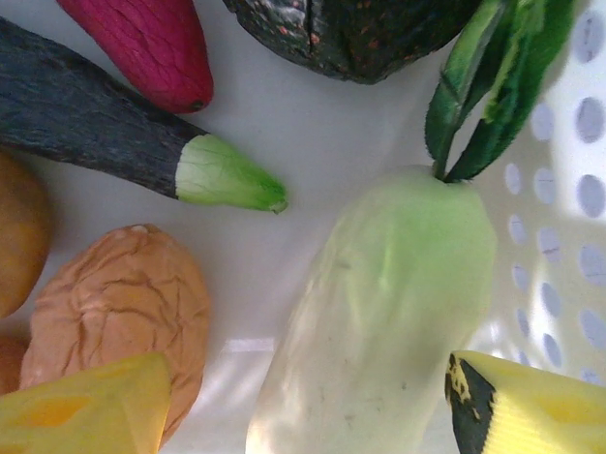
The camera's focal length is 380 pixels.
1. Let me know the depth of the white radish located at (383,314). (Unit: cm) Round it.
Along the camera's viewing axis, the white radish located at (383,314) is 9 centimeters out.
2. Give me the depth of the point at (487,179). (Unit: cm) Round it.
From the viewpoint of this photo, the point at (487,179) is 12 centimeters away.
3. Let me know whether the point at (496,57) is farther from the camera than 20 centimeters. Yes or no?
No
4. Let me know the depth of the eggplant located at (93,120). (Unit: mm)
Measured from the camera, the eggplant located at (93,120) is 106 millimeters away.
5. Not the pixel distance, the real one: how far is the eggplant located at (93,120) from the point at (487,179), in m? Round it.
The distance from the eggplant located at (93,120) to the point at (487,179) is 0.12 meters.
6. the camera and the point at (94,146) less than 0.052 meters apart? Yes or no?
No
